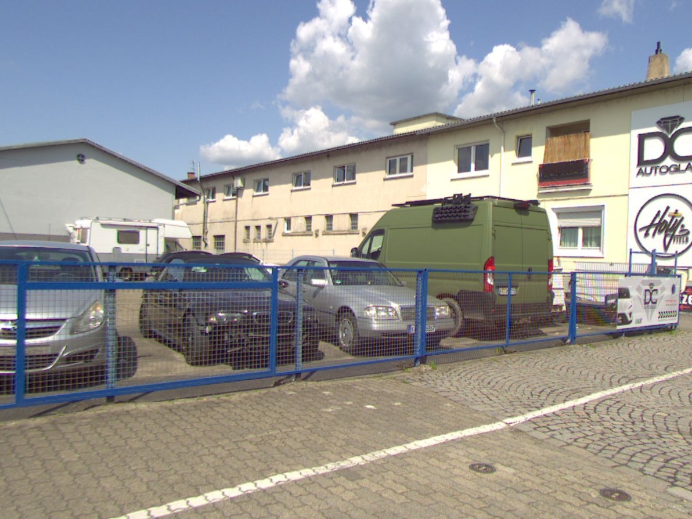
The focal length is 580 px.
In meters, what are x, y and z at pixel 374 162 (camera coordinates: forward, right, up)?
(29.54, 1.47, 4.76)

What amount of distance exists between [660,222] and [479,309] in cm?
1160

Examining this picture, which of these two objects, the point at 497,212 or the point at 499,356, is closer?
the point at 499,356

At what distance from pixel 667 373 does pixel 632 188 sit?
13.4m

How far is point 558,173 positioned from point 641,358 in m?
13.7

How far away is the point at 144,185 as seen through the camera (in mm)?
34144

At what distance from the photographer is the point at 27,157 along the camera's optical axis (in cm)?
3038

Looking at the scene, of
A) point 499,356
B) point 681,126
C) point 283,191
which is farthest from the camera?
point 283,191

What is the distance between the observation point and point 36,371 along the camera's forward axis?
18.0ft

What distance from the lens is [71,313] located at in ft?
18.9

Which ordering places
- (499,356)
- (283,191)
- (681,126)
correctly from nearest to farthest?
(499,356)
(681,126)
(283,191)

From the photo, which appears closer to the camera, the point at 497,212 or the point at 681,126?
the point at 497,212

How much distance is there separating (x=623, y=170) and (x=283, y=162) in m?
21.5

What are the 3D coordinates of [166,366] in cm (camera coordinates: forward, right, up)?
(710, -220, -126)

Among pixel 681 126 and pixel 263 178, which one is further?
pixel 263 178

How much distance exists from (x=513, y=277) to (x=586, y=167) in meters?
11.9

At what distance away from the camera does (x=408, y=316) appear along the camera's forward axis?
8443 mm

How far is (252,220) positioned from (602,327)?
28988 mm

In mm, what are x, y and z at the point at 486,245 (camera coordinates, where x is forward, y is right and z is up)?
(10115, 2493, 230)

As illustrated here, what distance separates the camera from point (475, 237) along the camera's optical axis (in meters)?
10.3

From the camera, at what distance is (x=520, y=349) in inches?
366

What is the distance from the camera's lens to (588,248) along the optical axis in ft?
67.8

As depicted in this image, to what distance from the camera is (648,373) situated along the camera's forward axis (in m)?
7.58
